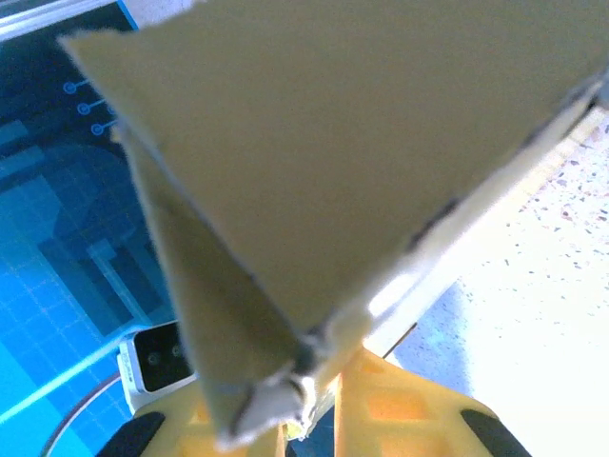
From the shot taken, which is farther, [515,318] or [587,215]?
[515,318]

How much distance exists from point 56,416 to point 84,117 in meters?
0.469

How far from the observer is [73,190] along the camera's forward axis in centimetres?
58.4

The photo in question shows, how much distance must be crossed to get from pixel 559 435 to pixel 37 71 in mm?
768

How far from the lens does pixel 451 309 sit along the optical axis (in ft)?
0.855

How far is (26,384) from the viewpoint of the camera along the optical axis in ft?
1.821

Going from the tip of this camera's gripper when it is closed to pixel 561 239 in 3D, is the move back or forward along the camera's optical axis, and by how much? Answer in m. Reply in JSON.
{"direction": "forward", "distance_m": 0.064}

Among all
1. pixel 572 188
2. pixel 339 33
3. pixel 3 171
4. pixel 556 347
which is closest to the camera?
pixel 339 33

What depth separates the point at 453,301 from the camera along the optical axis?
0.827ft

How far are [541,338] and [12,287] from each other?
2.200 ft

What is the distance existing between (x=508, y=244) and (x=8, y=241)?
26.01 inches

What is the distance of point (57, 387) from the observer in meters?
0.569

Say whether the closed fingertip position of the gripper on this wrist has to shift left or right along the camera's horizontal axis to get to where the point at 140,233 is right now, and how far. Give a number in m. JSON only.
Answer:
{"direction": "left", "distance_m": 0.276}

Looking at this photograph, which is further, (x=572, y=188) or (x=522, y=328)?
(x=522, y=328)

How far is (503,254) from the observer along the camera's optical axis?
190 millimetres

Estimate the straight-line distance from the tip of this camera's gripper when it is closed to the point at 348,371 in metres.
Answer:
0.018

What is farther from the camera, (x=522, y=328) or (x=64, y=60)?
(x=64, y=60)

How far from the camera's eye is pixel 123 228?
1.994ft

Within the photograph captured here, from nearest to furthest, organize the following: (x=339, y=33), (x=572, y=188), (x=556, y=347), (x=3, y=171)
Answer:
(x=339, y=33)
(x=572, y=188)
(x=556, y=347)
(x=3, y=171)

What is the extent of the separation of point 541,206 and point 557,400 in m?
0.135

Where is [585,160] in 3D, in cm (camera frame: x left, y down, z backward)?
(-10.0, -2.6, -13.2)

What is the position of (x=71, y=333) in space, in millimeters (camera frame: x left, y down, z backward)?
(367, 159, -578)

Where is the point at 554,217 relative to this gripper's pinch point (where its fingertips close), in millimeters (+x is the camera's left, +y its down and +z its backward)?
(-103, -41, -62)

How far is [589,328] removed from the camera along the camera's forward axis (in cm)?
17.1

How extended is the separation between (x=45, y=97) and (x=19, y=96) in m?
0.033

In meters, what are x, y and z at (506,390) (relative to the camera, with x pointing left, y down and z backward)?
(-0.141, 0.111, -0.259)

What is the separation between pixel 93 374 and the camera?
58.7cm
